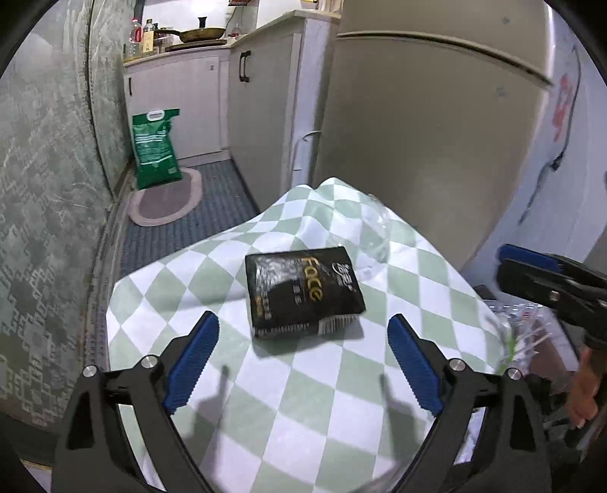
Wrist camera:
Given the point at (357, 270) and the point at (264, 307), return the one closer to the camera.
The point at (264, 307).
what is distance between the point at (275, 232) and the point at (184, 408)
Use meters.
0.150 meters.
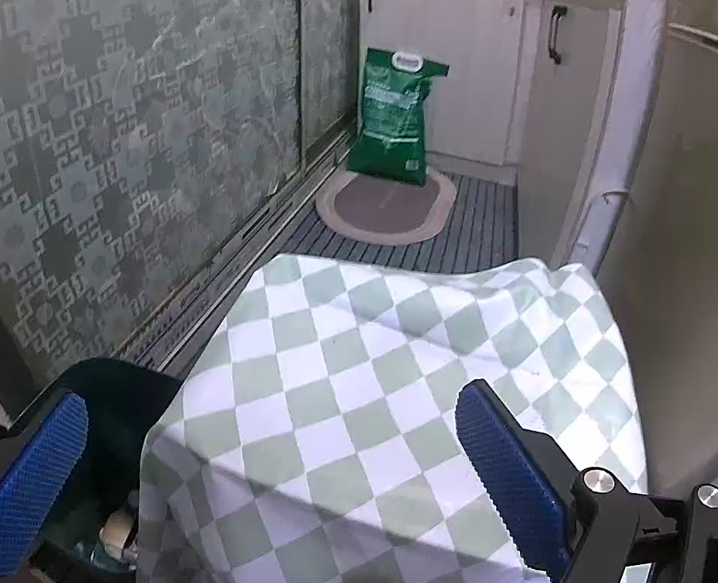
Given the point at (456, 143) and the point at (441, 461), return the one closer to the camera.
The point at (441, 461).
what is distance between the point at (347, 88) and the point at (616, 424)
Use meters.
1.529 meters.
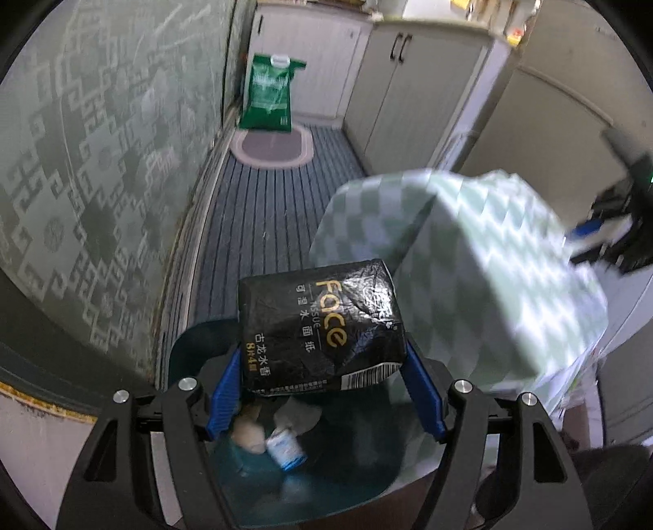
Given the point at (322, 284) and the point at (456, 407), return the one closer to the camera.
The point at (456, 407).
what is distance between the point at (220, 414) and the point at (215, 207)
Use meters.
0.772 meters.
